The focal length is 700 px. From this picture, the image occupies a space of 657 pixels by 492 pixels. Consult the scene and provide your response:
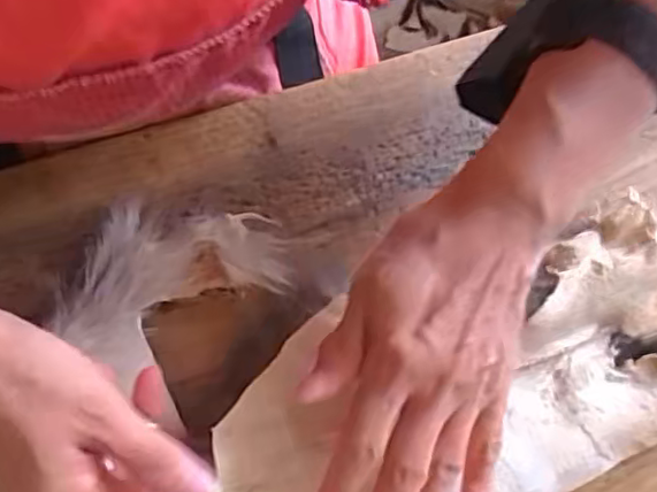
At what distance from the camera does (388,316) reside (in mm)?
302

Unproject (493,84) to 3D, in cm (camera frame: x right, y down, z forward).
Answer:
(8.4, -8.1, 36.2)

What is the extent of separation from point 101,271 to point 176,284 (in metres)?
0.039

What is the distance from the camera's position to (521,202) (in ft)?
0.992

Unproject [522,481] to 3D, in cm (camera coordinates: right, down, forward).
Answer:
(9.7, 11.7, 34.4)

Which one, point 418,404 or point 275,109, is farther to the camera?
point 275,109

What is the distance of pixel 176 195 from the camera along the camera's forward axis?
0.410 metres

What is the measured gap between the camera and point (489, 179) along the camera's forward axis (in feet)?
1.013

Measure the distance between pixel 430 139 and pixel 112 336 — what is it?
0.215m

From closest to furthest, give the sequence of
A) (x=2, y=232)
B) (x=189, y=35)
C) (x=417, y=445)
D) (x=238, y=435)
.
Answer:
(x=189, y=35), (x=417, y=445), (x=238, y=435), (x=2, y=232)

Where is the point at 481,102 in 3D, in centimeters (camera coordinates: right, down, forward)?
(8.0, -7.4, 37.2)

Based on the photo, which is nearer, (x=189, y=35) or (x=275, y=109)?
(x=189, y=35)

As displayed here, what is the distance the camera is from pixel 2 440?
0.279 meters

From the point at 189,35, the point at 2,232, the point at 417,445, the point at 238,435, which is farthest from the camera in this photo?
the point at 2,232

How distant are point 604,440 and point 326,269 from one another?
16.9cm

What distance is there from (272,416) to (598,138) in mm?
199

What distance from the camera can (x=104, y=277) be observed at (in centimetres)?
36.2

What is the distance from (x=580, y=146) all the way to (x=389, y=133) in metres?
0.143

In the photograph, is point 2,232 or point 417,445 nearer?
point 417,445

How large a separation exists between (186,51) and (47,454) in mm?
169

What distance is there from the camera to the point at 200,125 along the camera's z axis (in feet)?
1.404

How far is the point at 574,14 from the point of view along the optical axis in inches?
12.54

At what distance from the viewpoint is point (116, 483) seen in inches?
11.90
